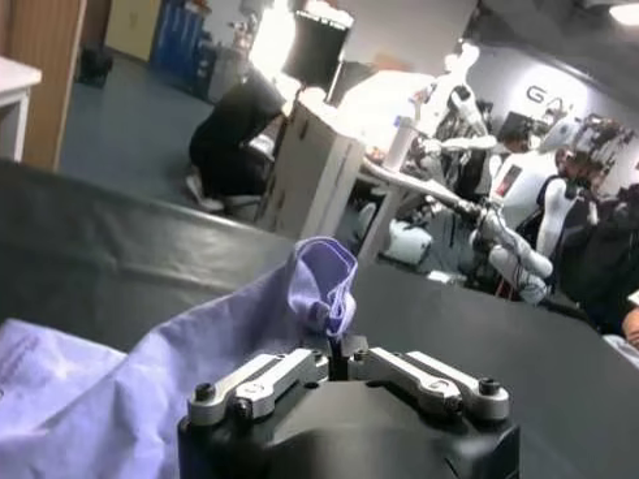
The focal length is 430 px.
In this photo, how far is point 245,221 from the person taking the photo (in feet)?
8.943

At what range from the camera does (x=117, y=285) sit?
397 mm

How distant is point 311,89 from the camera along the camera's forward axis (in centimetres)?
221.4

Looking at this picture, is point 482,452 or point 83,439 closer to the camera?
point 482,452

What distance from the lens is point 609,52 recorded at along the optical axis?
5963 millimetres

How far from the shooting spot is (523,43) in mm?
6325

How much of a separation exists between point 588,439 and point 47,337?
1.778 feet

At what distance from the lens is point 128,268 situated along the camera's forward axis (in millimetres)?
426

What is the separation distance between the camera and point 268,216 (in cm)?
193.0

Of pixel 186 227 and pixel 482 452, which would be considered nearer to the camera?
pixel 482 452

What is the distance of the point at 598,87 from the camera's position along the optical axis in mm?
6107

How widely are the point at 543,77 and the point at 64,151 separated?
6.356 meters

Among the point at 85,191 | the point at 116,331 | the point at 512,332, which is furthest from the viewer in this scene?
the point at 512,332

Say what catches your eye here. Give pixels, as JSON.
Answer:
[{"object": "cloth", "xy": [323, 281]}]

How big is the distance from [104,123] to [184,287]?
363.7 cm

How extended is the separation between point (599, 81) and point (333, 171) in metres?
6.479

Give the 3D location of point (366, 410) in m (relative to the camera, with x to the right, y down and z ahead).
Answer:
(0.017, 0.061, 0.151)

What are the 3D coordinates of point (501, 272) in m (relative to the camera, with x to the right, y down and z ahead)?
(0.920, 0.168, 2.160)
